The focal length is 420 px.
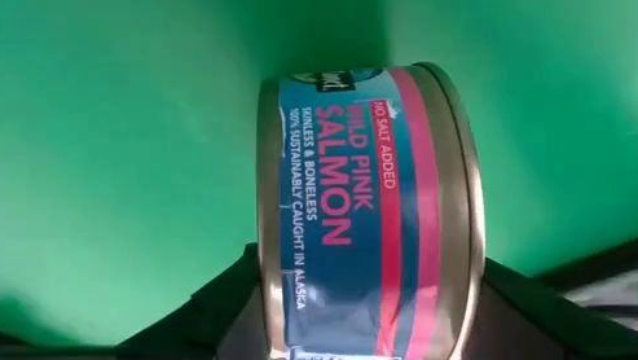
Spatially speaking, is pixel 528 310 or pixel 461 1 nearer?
pixel 528 310

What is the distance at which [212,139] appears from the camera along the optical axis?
0.153 metres

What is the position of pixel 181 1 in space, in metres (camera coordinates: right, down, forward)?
(-0.038, -0.049, 0.118)

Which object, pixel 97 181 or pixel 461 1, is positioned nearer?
pixel 461 1

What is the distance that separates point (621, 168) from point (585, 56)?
8.0 centimetres

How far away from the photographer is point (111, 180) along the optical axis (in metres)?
0.158

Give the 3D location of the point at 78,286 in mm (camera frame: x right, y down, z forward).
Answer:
(-116, 51, 199)

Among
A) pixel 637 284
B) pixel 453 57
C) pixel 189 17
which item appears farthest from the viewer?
pixel 637 284

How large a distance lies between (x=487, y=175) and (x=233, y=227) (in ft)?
0.383

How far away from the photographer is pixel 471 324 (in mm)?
83

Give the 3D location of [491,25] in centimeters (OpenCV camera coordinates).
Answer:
(5.6, -5.0, 13.8)

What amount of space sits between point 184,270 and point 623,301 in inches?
9.85

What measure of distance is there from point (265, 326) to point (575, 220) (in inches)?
8.27

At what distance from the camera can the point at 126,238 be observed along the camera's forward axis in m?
0.181

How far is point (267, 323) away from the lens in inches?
3.18

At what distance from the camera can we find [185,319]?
66mm

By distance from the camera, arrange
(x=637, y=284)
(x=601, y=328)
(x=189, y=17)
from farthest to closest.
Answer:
(x=637, y=284) > (x=189, y=17) > (x=601, y=328)

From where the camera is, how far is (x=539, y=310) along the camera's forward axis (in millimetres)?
68

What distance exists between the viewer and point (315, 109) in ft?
0.286

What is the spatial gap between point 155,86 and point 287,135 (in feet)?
0.234

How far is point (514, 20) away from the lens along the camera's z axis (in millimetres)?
138

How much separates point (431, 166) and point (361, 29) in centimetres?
6.9

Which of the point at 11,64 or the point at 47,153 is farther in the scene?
the point at 47,153
